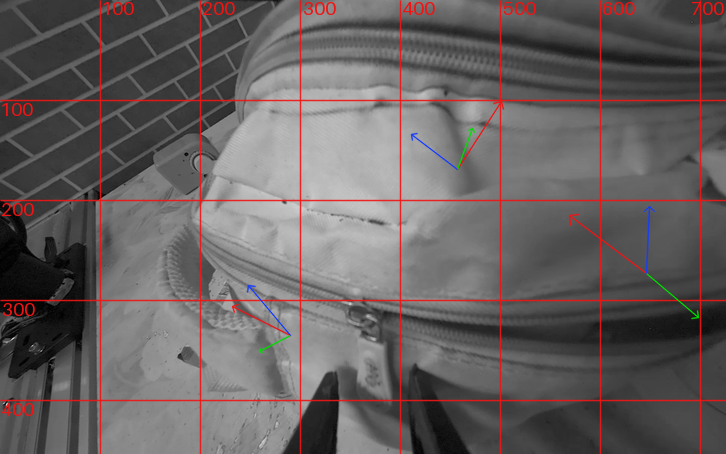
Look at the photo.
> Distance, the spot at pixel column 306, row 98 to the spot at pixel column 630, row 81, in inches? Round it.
Approximately 4 inches.
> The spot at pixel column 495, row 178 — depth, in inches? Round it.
Approximately 3 inches.
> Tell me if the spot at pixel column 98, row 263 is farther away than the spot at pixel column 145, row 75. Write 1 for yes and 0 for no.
0
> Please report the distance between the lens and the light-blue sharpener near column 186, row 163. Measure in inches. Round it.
Approximately 16 inches.
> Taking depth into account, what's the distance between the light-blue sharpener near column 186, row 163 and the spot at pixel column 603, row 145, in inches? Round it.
Approximately 19 inches.
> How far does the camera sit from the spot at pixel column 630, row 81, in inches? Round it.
Approximately 3 inches.
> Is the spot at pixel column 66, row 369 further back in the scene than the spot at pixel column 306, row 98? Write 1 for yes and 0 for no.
1
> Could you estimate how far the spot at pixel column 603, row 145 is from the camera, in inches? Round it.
Approximately 3 inches.
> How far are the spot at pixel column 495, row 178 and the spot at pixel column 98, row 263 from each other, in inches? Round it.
Approximately 21 inches.
